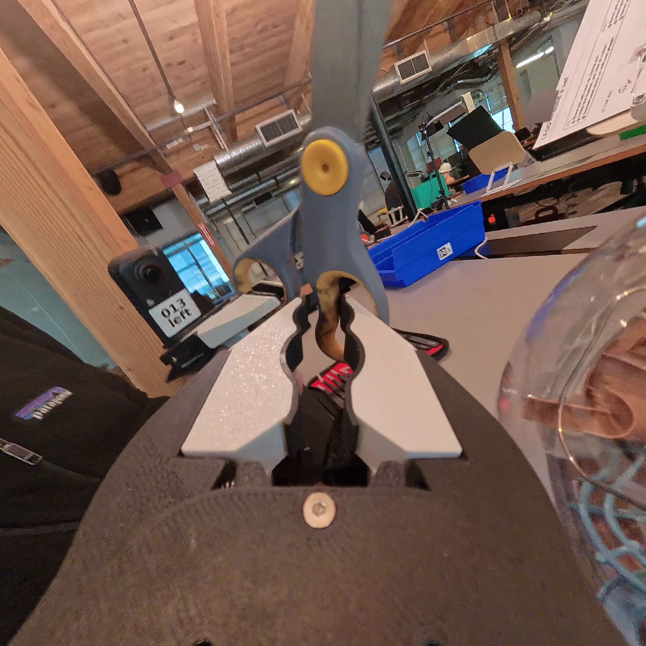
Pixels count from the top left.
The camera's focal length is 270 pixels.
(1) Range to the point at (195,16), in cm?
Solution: Roughly 276.9 centimetres from the viewpoint.
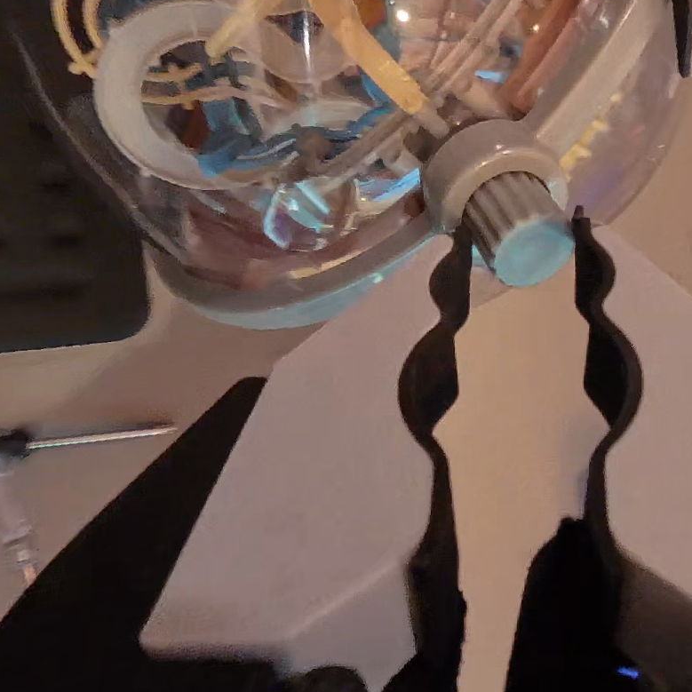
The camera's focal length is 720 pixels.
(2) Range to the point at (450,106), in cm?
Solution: Roughly 15.2 centimetres from the viewpoint.
